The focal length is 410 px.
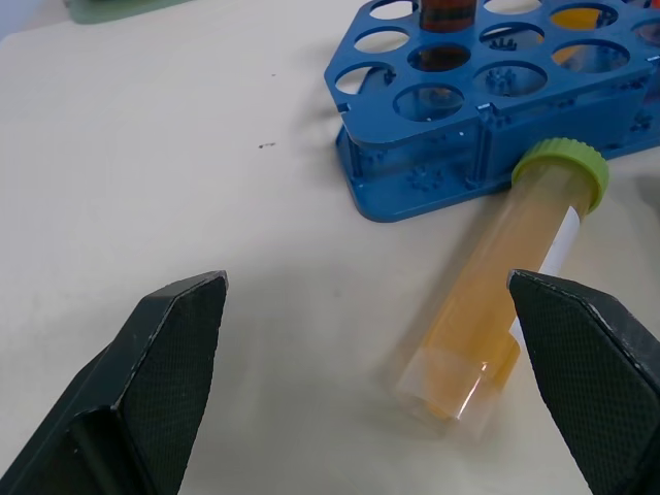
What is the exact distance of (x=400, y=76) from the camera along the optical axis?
0.598ft

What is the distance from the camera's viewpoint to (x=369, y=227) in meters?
0.193

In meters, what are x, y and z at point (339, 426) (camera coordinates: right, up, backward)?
(0.003, -0.059, -0.135)

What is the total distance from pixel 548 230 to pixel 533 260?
1.4 cm

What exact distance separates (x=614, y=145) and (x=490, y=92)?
0.225 ft

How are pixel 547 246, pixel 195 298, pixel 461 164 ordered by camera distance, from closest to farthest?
pixel 195 298, pixel 547 246, pixel 461 164

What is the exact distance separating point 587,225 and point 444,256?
0.063m

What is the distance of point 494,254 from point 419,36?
122mm

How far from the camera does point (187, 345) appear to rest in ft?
0.249

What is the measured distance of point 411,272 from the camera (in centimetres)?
17.2

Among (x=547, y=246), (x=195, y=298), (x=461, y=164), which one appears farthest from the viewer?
(x=461, y=164)

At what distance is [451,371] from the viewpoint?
0.119 meters

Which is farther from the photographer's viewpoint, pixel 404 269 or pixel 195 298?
pixel 404 269

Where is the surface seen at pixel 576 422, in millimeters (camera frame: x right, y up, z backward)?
(45, -32, -74)

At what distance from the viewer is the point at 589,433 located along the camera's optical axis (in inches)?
2.76

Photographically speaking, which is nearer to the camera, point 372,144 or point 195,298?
point 195,298

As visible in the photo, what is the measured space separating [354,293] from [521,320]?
0.082 m

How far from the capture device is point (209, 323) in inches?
3.48

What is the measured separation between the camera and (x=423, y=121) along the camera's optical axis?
0.174 metres

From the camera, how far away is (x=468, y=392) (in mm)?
116

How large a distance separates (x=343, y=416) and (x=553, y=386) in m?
0.075

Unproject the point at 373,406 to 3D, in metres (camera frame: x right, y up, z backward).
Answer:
(0.015, -0.054, -0.138)
